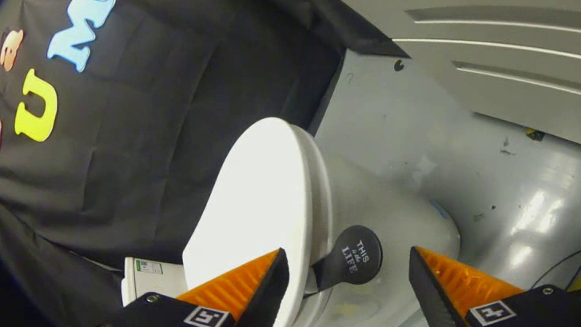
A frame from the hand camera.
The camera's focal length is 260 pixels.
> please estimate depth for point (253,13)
Its depth is about 34.3 inches.
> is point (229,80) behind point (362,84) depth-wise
Yes.
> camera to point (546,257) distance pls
I'd say 10.6 inches.
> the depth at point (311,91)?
Roughly 41.1 inches.
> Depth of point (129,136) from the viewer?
Somewhere near 34.9 inches.
